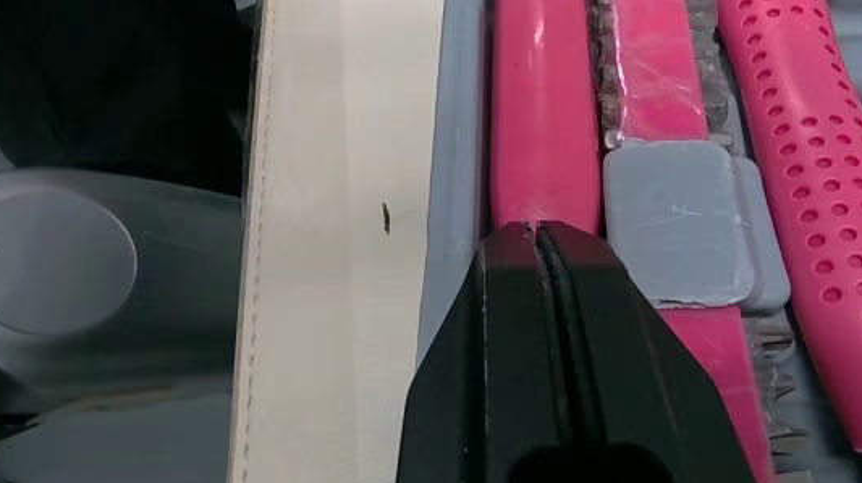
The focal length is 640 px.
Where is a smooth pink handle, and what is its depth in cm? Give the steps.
Pixel: (544, 155)
Edge pixels: (492, 98), (594, 98)
Apparent size = 594 - 492 = 102 px
Real size ≈ 2.0 cm
Distance from the camera = focal length · real size / apparent size = 640 · 2.0 / 102 = 12.5 cm
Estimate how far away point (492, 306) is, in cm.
7.0
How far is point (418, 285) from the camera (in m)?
0.128
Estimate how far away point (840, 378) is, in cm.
9.7
